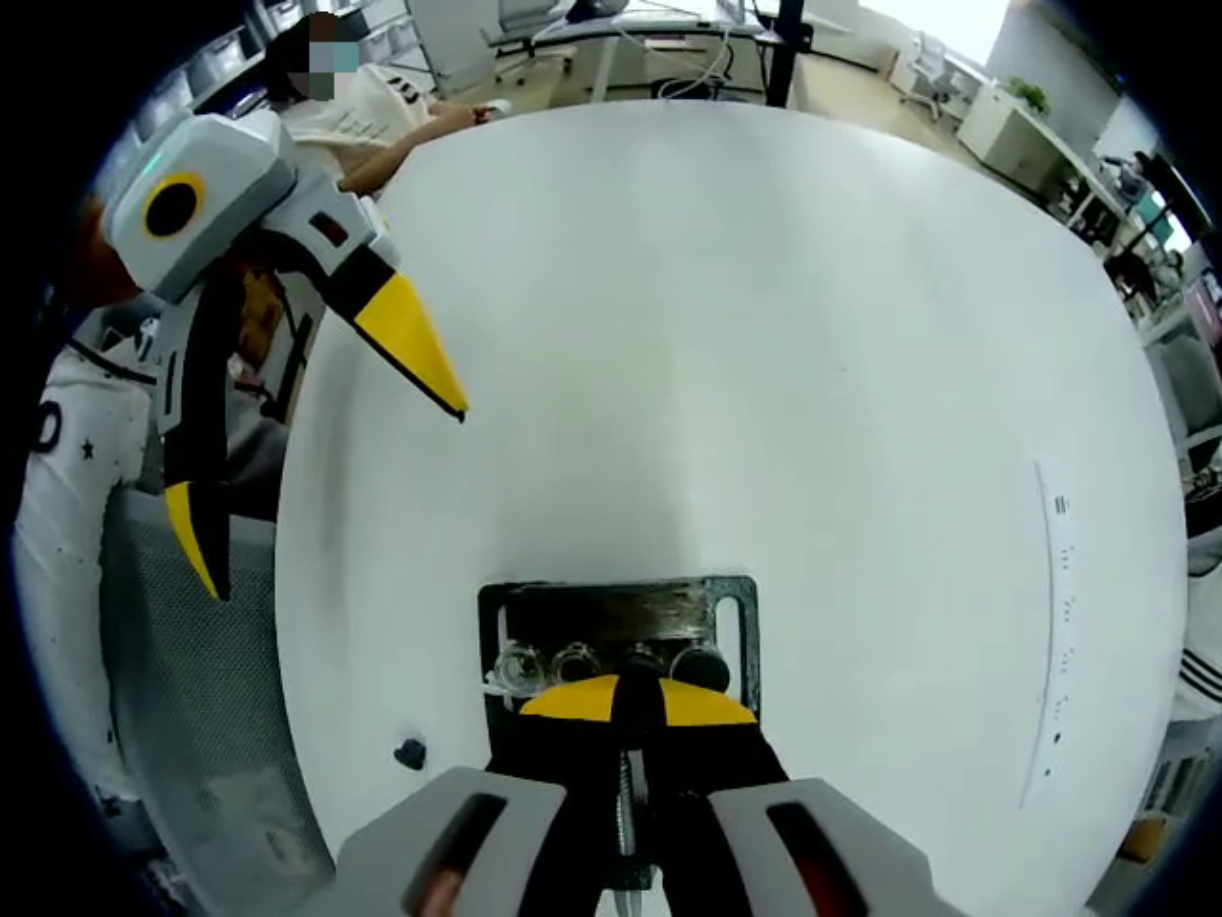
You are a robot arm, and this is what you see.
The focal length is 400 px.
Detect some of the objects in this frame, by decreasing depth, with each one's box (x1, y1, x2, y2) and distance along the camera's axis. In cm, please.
1. white desk: [277, 101, 1186, 917]; 21.8 cm
2. small black object: [393, 739, 426, 770]; 16.8 cm
3. small black object: [556, 655, 598, 684]; 14.0 cm
4. small black object: [617, 650, 664, 676]; 13.0 cm
5. small black object: [670, 646, 729, 693]; 12.6 cm

